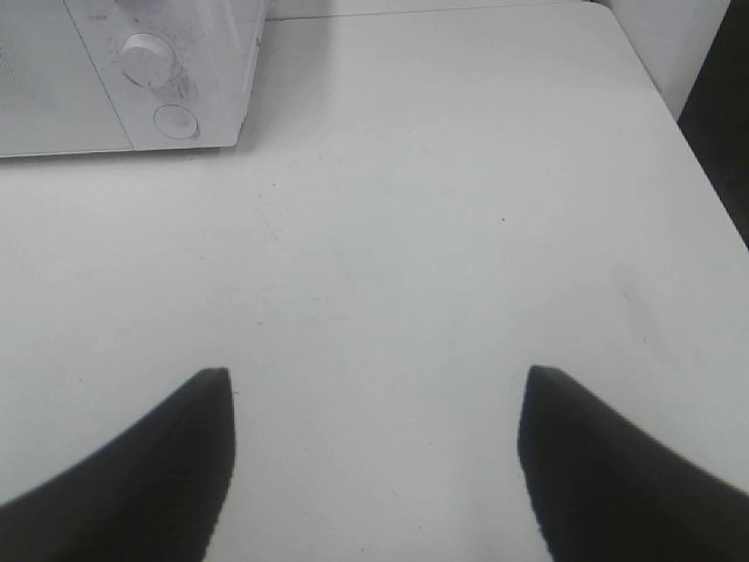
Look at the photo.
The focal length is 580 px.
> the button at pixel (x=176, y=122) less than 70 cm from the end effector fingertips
Yes
